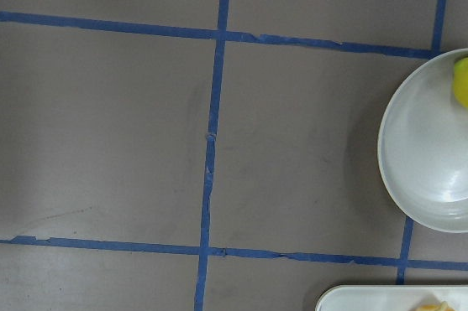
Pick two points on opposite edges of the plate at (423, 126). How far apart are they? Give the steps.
Actual size ≈ 17.2 cm
Edge pixels: (423, 64), (423, 224)
Apparent size = 224 − 64 = 160 px
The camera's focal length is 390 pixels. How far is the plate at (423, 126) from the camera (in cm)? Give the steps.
Depth = focal length × actual size / apparent size = 390 × 17.2 / 160 = 41.9 cm
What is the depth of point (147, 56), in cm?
41.7
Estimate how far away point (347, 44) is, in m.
0.425
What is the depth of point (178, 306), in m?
0.460
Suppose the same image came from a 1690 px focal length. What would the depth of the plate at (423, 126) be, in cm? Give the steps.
Depth = focal length × actual size / apparent size = 1690 × 17.2 / 160 = 181.7 cm
